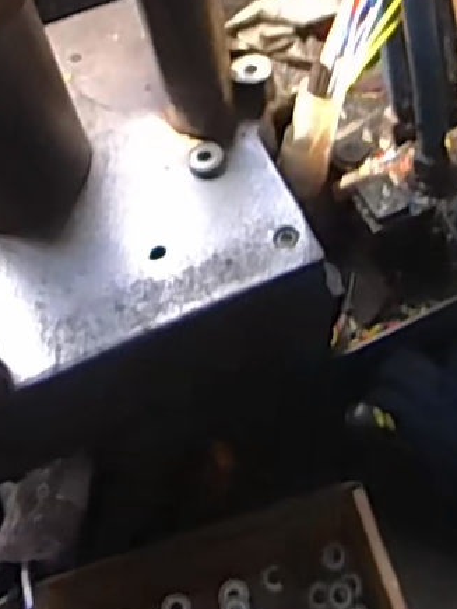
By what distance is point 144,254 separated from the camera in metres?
0.640

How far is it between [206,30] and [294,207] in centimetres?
15.9

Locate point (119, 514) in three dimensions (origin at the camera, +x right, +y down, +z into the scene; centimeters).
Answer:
(-11.3, 21.5, 91.3)

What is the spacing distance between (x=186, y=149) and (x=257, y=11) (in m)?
0.235

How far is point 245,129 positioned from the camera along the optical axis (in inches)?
27.14

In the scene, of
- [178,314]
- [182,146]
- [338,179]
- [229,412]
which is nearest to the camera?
[178,314]

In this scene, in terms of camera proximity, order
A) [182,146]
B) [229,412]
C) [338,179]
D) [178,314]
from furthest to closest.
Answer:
1. [229,412]
2. [338,179]
3. [182,146]
4. [178,314]

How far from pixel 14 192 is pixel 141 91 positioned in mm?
162

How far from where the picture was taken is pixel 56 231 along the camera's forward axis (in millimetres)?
665

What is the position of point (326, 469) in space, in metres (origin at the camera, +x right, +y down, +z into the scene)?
(0.100, 0.162, 0.845)

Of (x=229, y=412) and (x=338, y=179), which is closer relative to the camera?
(x=338, y=179)

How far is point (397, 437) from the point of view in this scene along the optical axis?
0.791 meters

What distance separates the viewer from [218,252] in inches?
24.86

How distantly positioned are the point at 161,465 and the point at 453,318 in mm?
353

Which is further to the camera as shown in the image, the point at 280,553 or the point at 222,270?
the point at 280,553

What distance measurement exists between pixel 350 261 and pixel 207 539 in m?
0.338

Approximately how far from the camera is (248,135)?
687mm

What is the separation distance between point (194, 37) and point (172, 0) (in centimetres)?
4.1

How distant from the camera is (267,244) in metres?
0.631

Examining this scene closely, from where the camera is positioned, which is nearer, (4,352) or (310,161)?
(4,352)

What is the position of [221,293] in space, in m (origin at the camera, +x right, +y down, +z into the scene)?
(-0.005, -0.010, 0.611)

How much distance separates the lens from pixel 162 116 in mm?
704

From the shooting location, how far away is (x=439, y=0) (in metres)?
0.659
